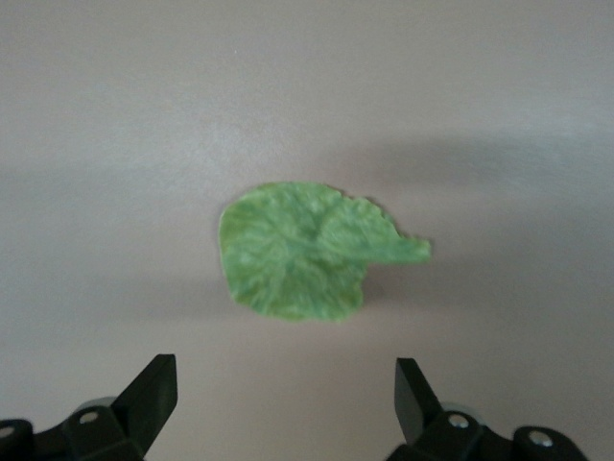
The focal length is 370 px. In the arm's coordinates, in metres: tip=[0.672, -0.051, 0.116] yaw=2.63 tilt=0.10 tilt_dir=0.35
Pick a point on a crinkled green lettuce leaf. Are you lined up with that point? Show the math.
Crinkled green lettuce leaf: at (299, 242)
Where the gripper would land: (306, 292)
Offset right in the image ≈ -0.004 m
Offset up in the image ≈ 0.039 m
Image right, in the arm's axes = (cos(yaw), sin(yaw)) = (cos(2.63), sin(2.63)) = (-0.872, 0.490)
Image up, in the arm's axes = (-sin(yaw), cos(yaw)) = (-0.490, -0.872)
Move = offset right × image right + offset up × image up = -0.004 × (-0.872, 0.490) + 0.039 × (-0.490, -0.872) = (-0.016, -0.036) m
Target = tip + move = (0.672, -0.051) + (-0.016, -0.036) = (0.656, -0.087) m
Length of the move = √((-0.016)² + (-0.036)²) = 0.039 m
Lined up (within 0.02 m)? 0.039 ≥ 0.02, so no
